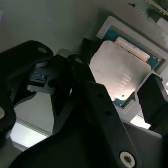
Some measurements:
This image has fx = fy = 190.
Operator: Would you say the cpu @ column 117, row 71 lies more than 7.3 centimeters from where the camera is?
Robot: Yes.
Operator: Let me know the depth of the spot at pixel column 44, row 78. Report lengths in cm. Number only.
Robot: 11.0
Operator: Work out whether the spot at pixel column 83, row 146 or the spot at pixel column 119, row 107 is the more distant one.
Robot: spot at pixel column 119, row 107
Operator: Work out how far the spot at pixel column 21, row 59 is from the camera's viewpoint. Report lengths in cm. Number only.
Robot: 9.8
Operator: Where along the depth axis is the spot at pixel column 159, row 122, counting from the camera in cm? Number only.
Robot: 11.5
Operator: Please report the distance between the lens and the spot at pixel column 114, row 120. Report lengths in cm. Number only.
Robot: 7.9
